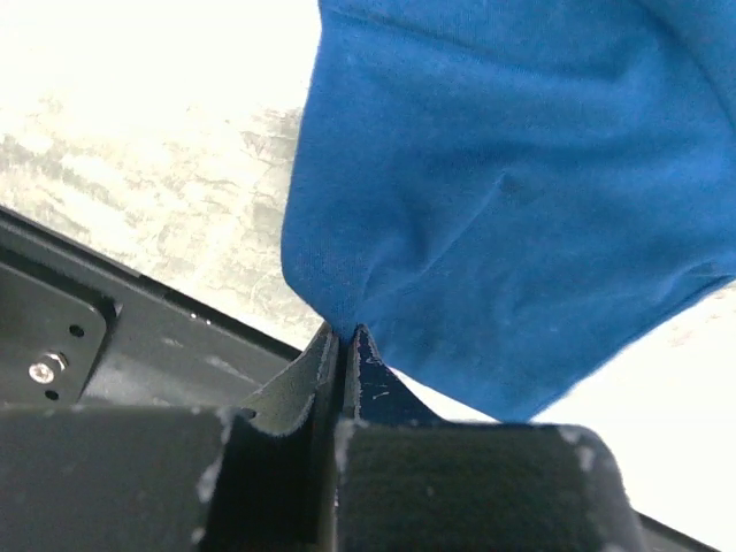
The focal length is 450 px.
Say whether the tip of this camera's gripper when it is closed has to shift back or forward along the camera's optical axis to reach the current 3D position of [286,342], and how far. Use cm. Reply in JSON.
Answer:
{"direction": "forward", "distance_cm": 4.7}

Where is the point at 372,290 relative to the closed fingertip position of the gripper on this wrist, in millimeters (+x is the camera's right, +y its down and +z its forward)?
(8, -13, 22)

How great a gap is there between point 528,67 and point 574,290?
84mm

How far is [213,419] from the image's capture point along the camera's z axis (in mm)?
34

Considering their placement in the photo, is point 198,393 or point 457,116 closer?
point 457,116

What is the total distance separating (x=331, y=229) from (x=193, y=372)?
0.313ft

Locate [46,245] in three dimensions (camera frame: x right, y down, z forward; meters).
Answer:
(-0.126, -0.013, 0.176)

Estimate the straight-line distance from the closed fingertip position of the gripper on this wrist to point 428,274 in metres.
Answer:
0.04

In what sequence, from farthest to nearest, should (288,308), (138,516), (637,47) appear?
1. (288,308)
2. (637,47)
3. (138,516)

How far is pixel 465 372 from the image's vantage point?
19.3 centimetres

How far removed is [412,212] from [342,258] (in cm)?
3.1

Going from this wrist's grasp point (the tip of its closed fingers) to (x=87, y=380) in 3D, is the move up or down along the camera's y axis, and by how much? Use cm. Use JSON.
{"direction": "down", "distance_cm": 2.8}

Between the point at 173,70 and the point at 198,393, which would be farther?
the point at 198,393

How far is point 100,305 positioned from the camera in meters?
0.18

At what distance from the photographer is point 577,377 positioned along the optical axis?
0.20m

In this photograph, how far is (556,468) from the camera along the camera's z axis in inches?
1.24

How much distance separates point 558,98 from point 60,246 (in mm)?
194

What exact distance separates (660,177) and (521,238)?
0.169 ft

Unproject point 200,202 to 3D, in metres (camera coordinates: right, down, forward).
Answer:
(-0.062, -0.029, 0.168)

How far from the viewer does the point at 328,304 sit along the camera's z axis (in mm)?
168

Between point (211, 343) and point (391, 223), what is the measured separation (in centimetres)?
9.5

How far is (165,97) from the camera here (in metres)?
0.15

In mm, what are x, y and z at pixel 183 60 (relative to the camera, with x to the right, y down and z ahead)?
(-60, -72, 146)

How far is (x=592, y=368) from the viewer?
19.5 cm

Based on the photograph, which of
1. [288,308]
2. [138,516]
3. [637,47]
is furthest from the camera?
[288,308]

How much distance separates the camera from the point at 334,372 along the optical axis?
3.94 inches
